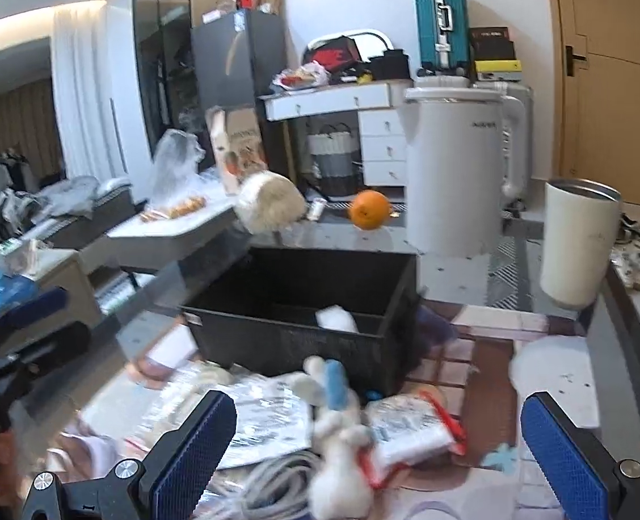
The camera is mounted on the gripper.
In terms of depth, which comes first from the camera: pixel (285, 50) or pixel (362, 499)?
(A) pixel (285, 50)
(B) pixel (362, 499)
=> B
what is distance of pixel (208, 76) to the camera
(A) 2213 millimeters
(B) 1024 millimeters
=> A
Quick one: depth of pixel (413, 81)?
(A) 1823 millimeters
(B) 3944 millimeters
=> A
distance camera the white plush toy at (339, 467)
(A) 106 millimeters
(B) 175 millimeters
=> B
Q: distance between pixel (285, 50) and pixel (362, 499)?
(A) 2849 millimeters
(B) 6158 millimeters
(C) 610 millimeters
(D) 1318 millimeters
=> A
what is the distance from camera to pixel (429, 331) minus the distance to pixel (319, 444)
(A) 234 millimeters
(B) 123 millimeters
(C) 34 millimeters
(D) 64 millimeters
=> B
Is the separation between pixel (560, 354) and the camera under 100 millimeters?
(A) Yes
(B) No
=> B
